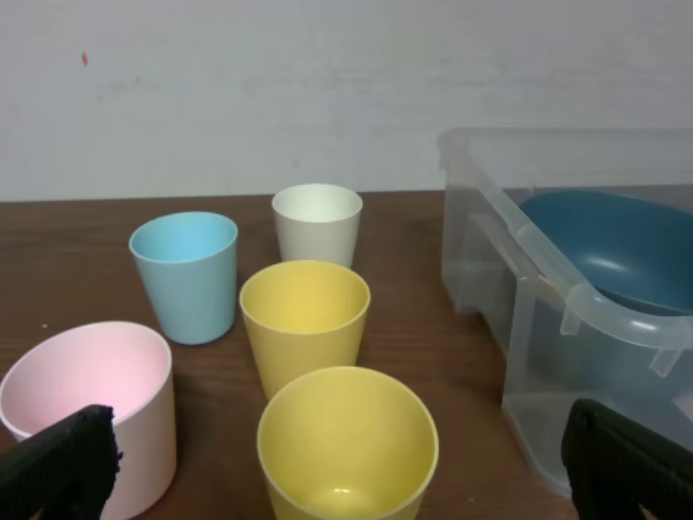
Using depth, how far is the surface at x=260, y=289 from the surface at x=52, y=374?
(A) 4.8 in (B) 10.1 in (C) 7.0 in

(A)

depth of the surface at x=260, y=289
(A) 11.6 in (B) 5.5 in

(A)

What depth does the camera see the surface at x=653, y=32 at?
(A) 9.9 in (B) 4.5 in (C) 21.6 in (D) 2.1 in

(C)

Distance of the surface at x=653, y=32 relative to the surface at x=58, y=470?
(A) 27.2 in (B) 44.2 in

(A)

